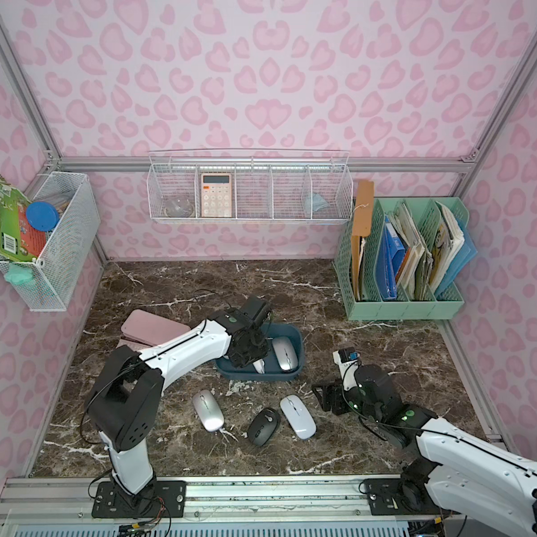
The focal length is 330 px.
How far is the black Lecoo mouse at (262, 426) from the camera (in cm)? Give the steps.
Physical span ≈ 9.4 cm
Endpoints: (253, 443), (272, 408)
Span in pixels = sqrt((272 - 253)^2 + (443 - 408)^2) = 40 px
Depth = focal length * physical span / span in pixels = 330 * 9.4 / 40 = 77.5 cm
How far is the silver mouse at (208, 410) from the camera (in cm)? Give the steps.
Physical span ≈ 11.6 cm
Endpoints: (198, 389), (218, 430)
Span in pixels = sqrt((218 - 198)^2 + (430 - 389)^2) = 46 px
Depth = focal length * physical span / span in pixels = 330 * 11.6 / 46 = 83.2 cm
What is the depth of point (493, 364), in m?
0.942
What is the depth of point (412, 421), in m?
0.613
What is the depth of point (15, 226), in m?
0.728
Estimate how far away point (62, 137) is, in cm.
92.4
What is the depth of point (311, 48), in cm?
78.0
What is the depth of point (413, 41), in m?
0.772
